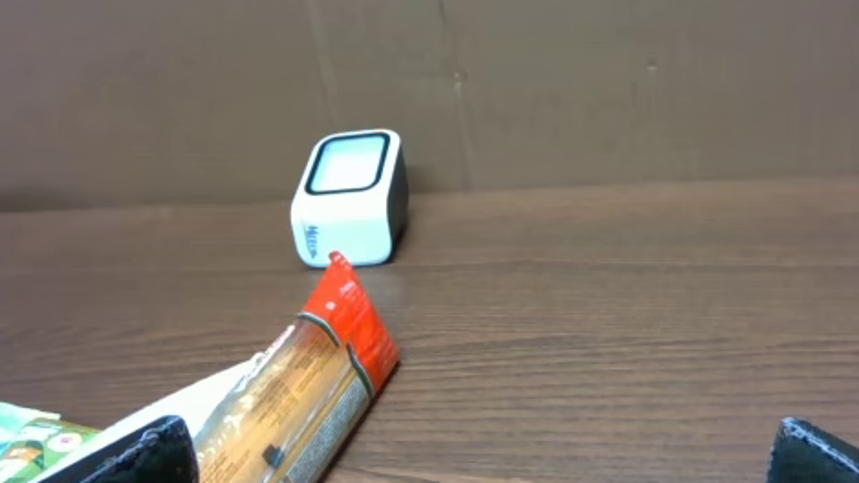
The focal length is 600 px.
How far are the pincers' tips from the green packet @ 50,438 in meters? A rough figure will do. 0.33 m
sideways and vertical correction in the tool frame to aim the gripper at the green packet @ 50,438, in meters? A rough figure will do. left: 0.23 m, down: 0.16 m
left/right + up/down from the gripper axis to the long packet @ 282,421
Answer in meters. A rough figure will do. left: 0.10 m, down: 0.14 m
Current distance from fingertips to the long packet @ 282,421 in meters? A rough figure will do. 0.24 m
